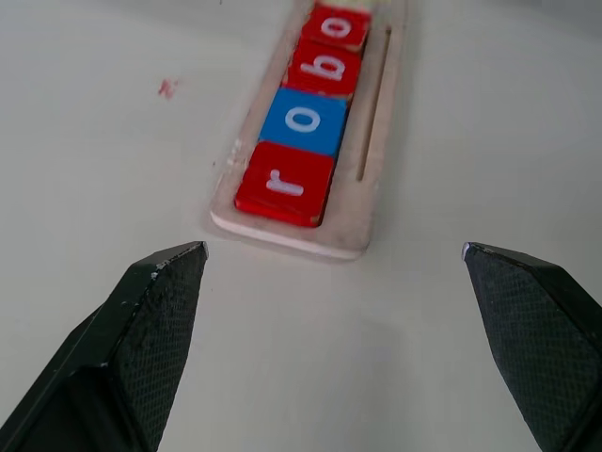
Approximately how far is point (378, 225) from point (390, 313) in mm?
34

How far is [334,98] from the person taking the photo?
0.515ft

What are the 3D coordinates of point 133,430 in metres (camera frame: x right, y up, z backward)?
(-0.029, -0.035, -0.062)

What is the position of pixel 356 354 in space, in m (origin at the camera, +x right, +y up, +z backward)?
(0.018, -0.041, -0.120)

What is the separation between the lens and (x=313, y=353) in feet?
0.392

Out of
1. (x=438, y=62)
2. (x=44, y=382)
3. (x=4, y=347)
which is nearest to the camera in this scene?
(x=44, y=382)

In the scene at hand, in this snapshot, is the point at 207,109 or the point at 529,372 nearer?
the point at 529,372

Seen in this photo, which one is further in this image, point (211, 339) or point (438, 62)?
point (438, 62)

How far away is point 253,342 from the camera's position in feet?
0.390

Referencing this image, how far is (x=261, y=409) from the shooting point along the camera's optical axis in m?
0.109

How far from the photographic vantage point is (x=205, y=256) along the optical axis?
4.01 inches

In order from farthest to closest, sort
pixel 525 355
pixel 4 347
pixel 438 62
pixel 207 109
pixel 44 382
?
pixel 438 62 → pixel 207 109 → pixel 4 347 → pixel 525 355 → pixel 44 382

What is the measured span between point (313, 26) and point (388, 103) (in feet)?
0.175

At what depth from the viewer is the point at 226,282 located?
0.417 ft

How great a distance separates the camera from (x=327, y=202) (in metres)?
0.137

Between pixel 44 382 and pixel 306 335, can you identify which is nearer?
pixel 44 382

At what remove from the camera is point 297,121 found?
148 millimetres

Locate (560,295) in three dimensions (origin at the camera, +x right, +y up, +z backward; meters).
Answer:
(0.047, -0.012, -0.067)

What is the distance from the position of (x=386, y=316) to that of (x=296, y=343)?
0.032 m

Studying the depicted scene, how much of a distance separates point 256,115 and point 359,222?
6.4 centimetres

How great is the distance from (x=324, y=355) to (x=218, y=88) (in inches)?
4.91

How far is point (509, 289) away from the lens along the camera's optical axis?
0.080 meters

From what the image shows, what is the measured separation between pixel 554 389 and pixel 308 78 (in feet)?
0.457
